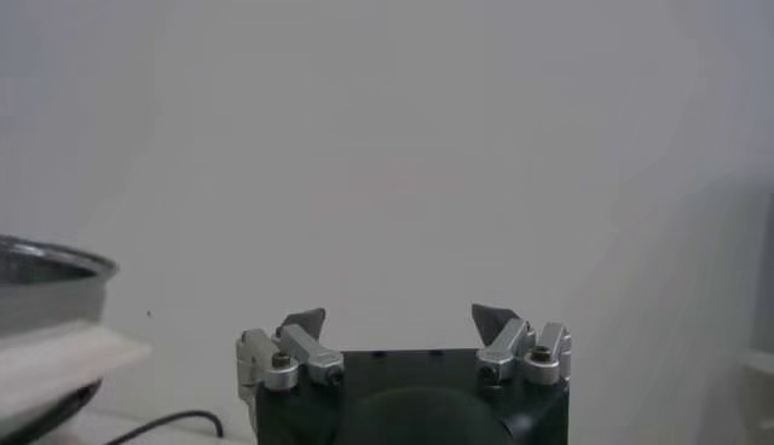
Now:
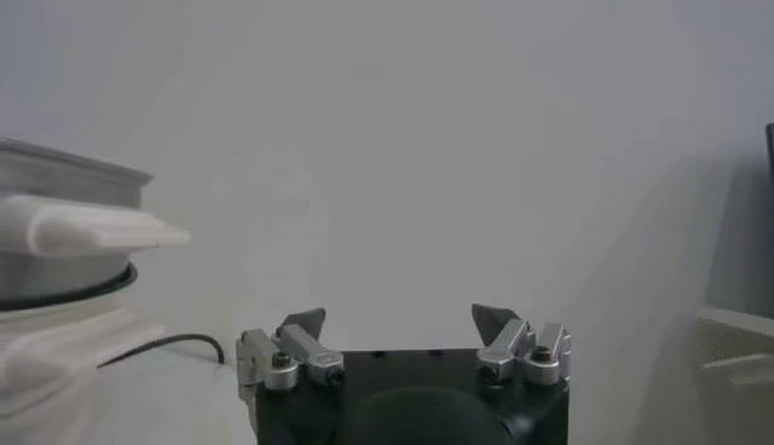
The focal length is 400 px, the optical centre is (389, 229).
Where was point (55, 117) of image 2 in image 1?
[42, 184]
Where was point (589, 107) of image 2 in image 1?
[602, 136]
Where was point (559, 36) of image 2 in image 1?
[563, 64]
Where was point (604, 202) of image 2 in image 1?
[626, 239]
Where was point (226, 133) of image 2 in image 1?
[216, 190]
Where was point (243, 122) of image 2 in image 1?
[233, 177]
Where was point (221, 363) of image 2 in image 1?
[221, 436]
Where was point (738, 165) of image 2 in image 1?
out of view
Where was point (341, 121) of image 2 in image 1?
[336, 170]
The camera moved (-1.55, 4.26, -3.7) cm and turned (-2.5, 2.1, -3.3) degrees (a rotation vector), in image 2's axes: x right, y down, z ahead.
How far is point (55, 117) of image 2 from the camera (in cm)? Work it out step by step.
In image 1: (42, 184)
Lens distortion: small
Without the rotation = (42, 184) rotated by (2.5, -2.1, 3.3) degrees = (17, 143)
Shift in x = 17 - 55 = -38 px
Pixels from centre = 17 - 389 = -372 px
Depth = (focal length × move right - pixels from centre × move ahead) / shift = (400 × (-1.55) - (-372) × (-3.7)) / (-38) = (-620 - 1376.4) / (-38) = -1996.4 / (-38) = 52.5 cm
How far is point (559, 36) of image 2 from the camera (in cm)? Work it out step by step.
In image 1: (563, 64)
Lens distortion: small
Without the rotation = (563, 64) rotated by (2.5, -2.1, 3.3) degrees = (559, 56)
Shift in y = 56 - 36 = 20 px
Pixels from centre = 56 - 229 = -173 px
Depth = (focal length × move down - pixels from centre × move ahead) / shift = (400 × 4.26 - (-173) × (-3.7)) / 20 = (1704 - 640.1) / 20 = 1063.9 / 20 = 53.2 cm
